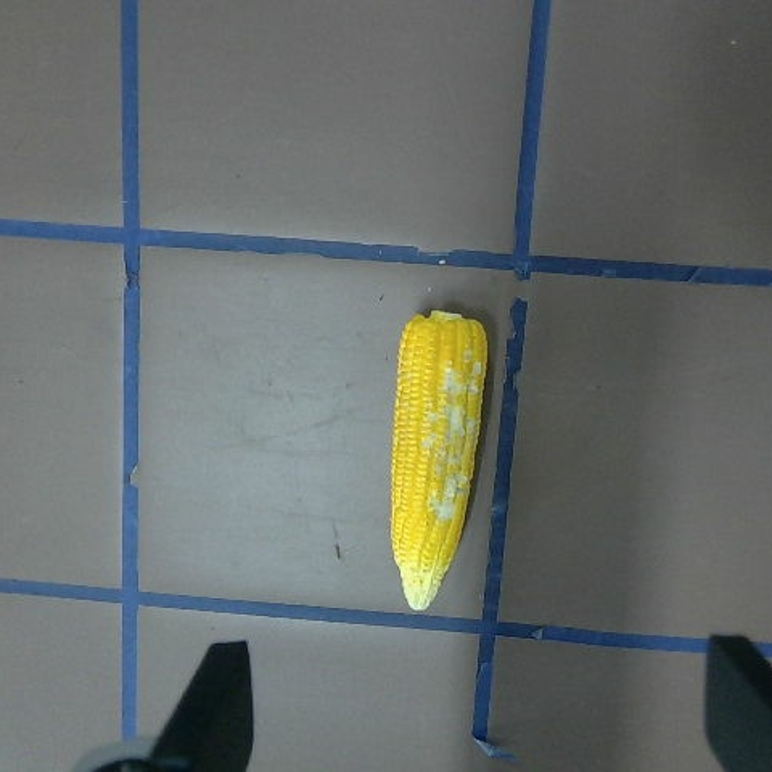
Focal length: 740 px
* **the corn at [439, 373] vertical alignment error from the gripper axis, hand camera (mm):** up: 38
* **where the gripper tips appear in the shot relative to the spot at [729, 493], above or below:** below
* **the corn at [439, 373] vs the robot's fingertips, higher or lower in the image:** higher
